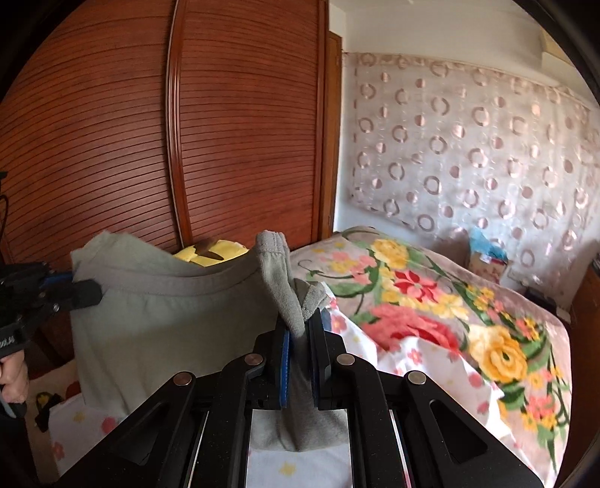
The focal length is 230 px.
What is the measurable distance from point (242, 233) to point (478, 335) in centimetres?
96.2

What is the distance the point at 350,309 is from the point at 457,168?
1.335 metres

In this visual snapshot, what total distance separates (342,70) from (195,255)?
197.5cm

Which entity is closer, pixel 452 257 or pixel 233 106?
pixel 233 106

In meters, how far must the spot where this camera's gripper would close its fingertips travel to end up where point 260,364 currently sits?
0.058

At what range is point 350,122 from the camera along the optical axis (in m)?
1.713

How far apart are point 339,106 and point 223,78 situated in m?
1.424

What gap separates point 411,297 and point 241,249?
618 mm

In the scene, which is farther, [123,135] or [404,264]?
[404,264]

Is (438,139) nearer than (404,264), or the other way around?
(404,264)

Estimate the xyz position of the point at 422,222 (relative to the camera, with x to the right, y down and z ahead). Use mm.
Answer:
(940, -265, 1597)

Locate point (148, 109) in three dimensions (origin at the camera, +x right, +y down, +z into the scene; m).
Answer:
(-0.445, -0.432, 0.470)

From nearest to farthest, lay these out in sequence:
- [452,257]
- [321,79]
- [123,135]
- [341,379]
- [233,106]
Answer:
[341,379] → [123,135] → [233,106] → [321,79] → [452,257]

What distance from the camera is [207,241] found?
67.4 centimetres

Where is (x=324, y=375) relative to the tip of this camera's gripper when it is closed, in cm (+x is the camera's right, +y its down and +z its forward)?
(0.7, 0.3, -5.9)

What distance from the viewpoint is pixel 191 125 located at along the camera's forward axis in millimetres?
578

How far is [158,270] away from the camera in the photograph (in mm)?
150

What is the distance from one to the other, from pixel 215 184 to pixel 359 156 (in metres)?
1.452

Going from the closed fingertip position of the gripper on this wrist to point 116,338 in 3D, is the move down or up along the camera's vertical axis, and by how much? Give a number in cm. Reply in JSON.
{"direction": "down", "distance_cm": 2.3}

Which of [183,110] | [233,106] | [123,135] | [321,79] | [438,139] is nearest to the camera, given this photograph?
[123,135]

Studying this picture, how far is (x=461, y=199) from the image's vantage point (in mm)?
1319

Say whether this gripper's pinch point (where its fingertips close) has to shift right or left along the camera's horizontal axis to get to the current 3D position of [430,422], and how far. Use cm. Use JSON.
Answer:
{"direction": "right", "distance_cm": 3.4}

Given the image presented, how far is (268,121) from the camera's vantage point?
0.769 m

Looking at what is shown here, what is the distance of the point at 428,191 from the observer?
1481 millimetres

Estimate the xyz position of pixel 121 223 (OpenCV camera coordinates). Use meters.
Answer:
(-0.543, -0.102, 0.548)

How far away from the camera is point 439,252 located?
5.129 feet

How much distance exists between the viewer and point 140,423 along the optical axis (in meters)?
0.039
